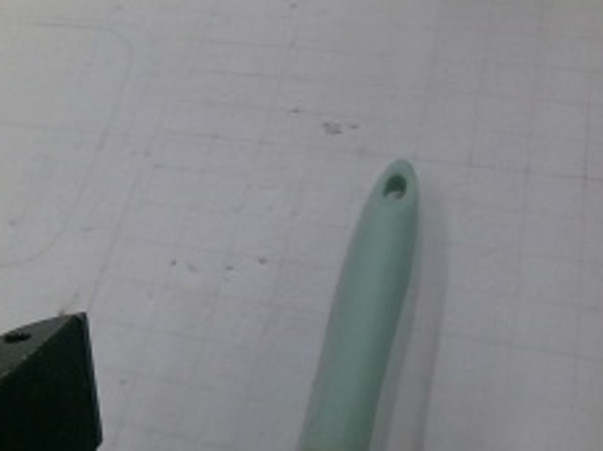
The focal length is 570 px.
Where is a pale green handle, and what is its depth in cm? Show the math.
Pixel: (370, 287)
Opposite edges: (332, 303), (399, 319)
Apparent span = √((399 − 332)² + (319 − 303)²) = 69 px
Physical span ≈ 2.5 cm
Depth = focal length × physical span / apparent span = 570 × 2.5 / 69 = 20.7 cm
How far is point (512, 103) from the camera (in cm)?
25.9
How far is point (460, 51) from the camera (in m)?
0.274
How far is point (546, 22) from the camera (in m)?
0.275
